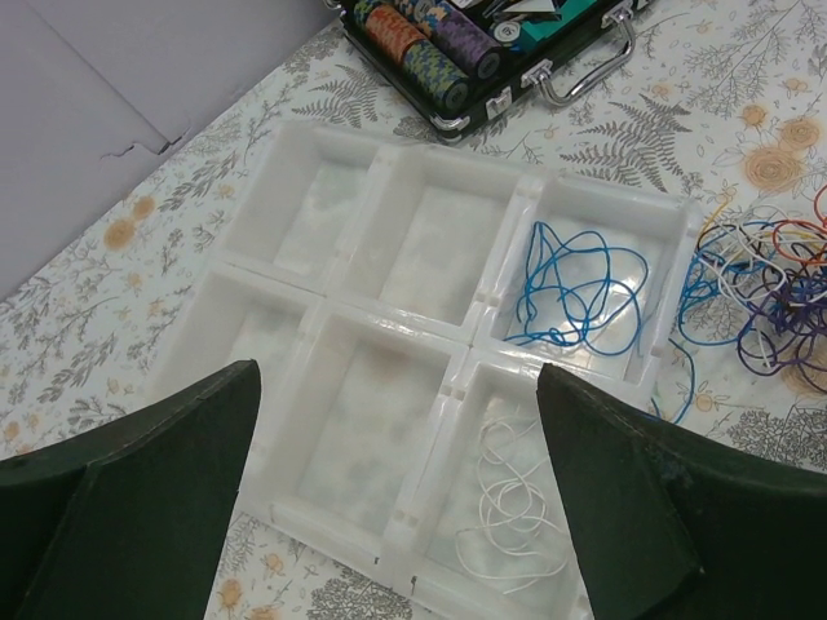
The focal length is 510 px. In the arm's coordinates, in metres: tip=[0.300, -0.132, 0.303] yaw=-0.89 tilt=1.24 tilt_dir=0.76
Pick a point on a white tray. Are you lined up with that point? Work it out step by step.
White tray: pixel (366, 274)
Spot straight below the gripper: (479, 455)
Offset right in the image: about -0.083 m
Offset up in the image: about 0.145 m
Image right, in the arm's axes = (cos(yaw), sin(yaw)) = (cos(-0.89), sin(-0.89)) = (0.629, -0.777)
Image up, in the arm's axes = (-sin(yaw), cos(yaw)) = (0.777, 0.629)
Move = offset right * image right + offset up * image up = -0.083 * (0.629, -0.777) + 0.145 * (0.777, 0.629) = (0.060, 0.156) m
Goal = tip + move = (0.300, -0.132) + (0.060, 0.156) = (0.360, 0.024) m
Length of the move = sqrt(0.060^2 + 0.156^2) = 0.167 m
Lined up (within 0.02 m)? 0.167 >= 0.02, so no
